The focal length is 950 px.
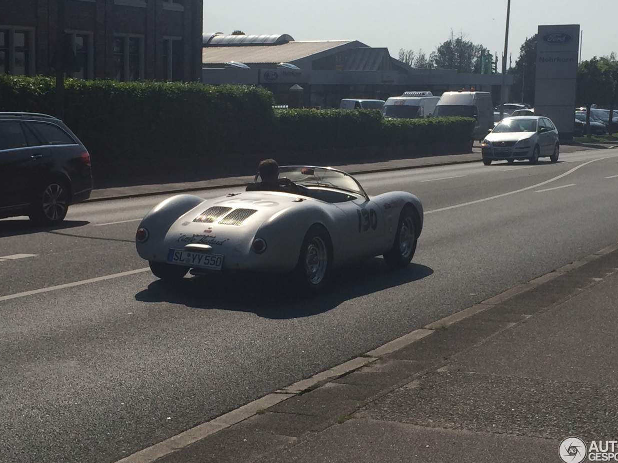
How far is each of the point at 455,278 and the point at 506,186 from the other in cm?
1342

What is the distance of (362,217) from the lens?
31.9 feet

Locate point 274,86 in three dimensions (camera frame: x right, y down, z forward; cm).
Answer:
(-234, -975, 6349)

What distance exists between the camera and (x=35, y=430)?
5082mm

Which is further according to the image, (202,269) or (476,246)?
(476,246)

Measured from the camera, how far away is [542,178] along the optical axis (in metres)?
25.9

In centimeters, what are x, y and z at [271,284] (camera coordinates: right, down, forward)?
(-38, 53, 953)

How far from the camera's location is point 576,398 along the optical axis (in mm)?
5384

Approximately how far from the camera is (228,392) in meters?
5.87

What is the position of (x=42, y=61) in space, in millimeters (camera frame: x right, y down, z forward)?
(-8899, -5702, 31706)

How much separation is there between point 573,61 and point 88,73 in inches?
1147

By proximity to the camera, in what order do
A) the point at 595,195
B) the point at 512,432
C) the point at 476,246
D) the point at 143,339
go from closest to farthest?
the point at 512,432
the point at 143,339
the point at 476,246
the point at 595,195

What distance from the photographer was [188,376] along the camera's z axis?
20.4 ft

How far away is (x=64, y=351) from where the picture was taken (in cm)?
681

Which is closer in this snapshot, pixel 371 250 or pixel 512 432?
pixel 512 432

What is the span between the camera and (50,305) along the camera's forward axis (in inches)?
331

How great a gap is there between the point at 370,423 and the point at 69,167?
36.3 feet

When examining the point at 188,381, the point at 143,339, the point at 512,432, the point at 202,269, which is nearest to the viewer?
the point at 512,432

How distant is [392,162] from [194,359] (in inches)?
1081

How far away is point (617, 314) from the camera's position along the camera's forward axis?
7.85 meters

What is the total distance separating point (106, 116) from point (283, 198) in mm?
15544

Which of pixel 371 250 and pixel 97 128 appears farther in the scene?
pixel 97 128

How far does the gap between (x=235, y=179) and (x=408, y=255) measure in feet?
46.0
